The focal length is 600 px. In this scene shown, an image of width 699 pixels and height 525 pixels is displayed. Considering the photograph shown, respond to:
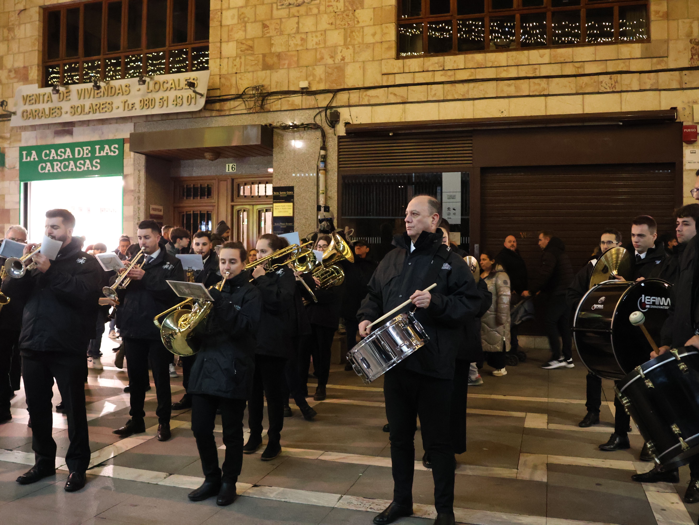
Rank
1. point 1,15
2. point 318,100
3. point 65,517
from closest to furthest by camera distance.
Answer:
1. point 65,517
2. point 318,100
3. point 1,15

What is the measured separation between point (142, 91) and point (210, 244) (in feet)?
20.0

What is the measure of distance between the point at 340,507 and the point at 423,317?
141 centimetres

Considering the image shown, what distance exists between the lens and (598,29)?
31.9 ft

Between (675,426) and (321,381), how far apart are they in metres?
4.57

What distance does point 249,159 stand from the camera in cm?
1211

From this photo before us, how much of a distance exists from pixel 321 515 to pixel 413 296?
1.57m

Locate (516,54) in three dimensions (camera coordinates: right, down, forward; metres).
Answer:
(2.73, -3.40, 9.86)

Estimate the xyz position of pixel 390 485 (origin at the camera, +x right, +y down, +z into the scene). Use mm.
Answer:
(295, 1584, 4299)

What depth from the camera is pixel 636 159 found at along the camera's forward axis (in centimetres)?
945

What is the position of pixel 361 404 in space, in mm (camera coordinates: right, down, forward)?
(137, 1568, 6687)

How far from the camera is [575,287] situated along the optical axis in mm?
5555

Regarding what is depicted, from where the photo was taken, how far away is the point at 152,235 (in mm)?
5517

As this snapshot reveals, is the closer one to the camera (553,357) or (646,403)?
(646,403)

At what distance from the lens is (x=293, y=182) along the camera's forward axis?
36.2 feet

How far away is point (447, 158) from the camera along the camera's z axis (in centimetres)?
1032

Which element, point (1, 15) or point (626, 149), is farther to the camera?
point (1, 15)

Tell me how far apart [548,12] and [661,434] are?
873cm

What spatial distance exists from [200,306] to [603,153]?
7.77m

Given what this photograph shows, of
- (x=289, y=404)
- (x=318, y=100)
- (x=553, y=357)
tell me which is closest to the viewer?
(x=289, y=404)

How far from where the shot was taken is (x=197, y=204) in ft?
41.3

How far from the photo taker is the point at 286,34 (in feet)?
35.9

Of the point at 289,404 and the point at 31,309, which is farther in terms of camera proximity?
the point at 289,404
